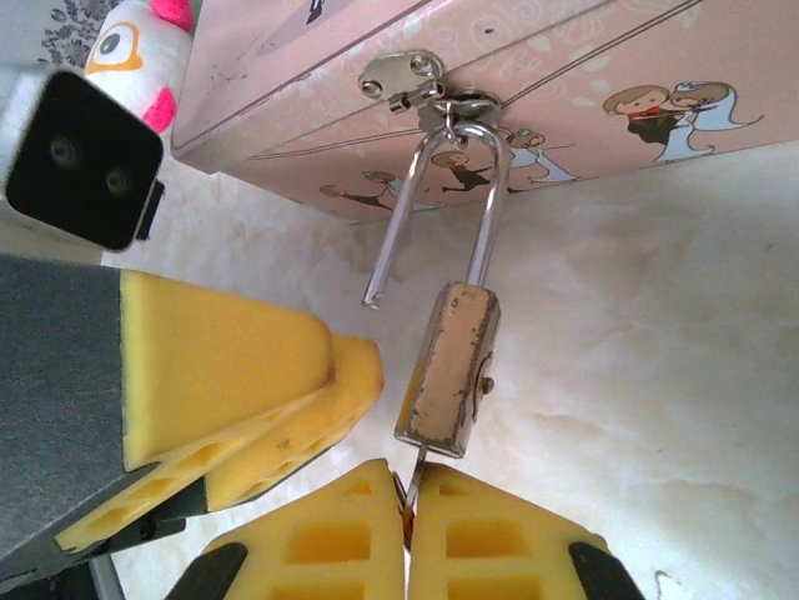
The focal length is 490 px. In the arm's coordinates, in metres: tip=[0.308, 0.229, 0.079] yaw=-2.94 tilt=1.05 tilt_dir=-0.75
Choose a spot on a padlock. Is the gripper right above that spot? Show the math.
Padlock: at (451, 380)
Going straight down, the gripper lands at: (572, 485)
Offset right in the image ≈ 0.019 m (measured parallel to the ground, though from here the point appears left of the landing spot)
Offset up in the image ≈ 0.018 m
Image right, in the arm's axes = (cos(yaw), sin(yaw)) = (cos(-2.94), sin(-2.94)) = (-0.980, -0.200)
Image up, in the arm's axes = (-sin(yaw), cos(yaw)) = (0.200, -0.980)
Move = offset right · image right + offset up · image up = 0.019 · (-0.980, -0.200) + 0.018 · (0.200, -0.980) = (-0.015, -0.021) m
Target = tip + move = (0.308, 0.229) + (-0.015, -0.021) = (0.293, 0.208) m
Distance to move = √((-0.015)² + (-0.021)²) = 0.026 m
Lined up (within 0.02 m)? 0.026 ≥ 0.02, so no
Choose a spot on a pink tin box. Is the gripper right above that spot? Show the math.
Pink tin box: at (612, 86)
Going straight down, the gripper lands at: (572, 485)
Offset right in the image ≈ 0.043 m
Offset up in the image ≈ 0.083 m
Image right, in the arm's axes = (cos(yaw), sin(yaw)) = (cos(-2.94), sin(-2.94)) = (-0.980, -0.200)
Image up, in the arm's axes = (-sin(yaw), cos(yaw)) = (0.200, -0.980)
Move = offset right · image right + offset up · image up = 0.043 · (-0.980, -0.200) + 0.083 · (0.200, -0.980) = (-0.026, -0.090) m
Target = tip + move = (0.308, 0.229) + (-0.026, -0.090) = (0.282, 0.139) m
Distance to move = √((-0.026)² + (-0.090)²) = 0.094 m
Lined up (within 0.02 m)? 0.094 ≥ 0.02, so no
